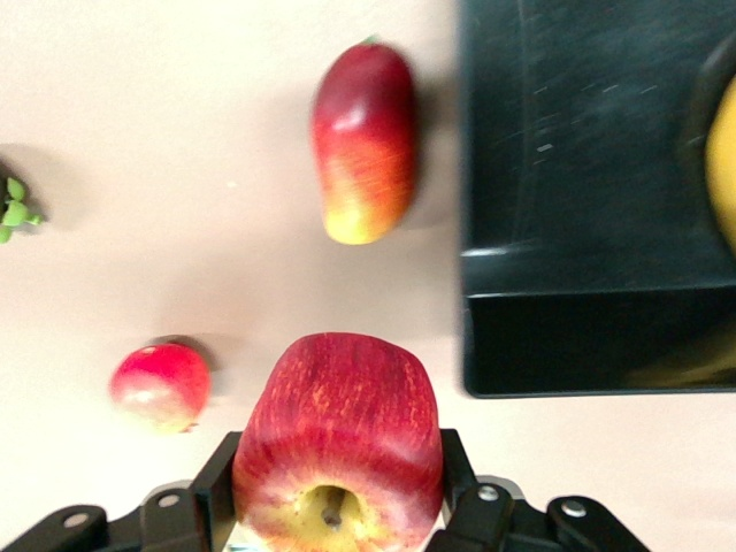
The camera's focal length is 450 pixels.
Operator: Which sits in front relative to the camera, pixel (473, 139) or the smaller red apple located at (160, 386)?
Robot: pixel (473, 139)
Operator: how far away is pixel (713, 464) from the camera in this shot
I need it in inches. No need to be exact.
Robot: 17 in
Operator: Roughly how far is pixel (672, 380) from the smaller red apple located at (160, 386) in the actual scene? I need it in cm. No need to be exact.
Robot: 37 cm
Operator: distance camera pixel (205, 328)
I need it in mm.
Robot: 396 mm
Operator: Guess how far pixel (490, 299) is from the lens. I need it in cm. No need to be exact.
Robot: 36 cm
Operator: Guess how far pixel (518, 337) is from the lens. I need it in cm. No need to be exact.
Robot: 32 cm
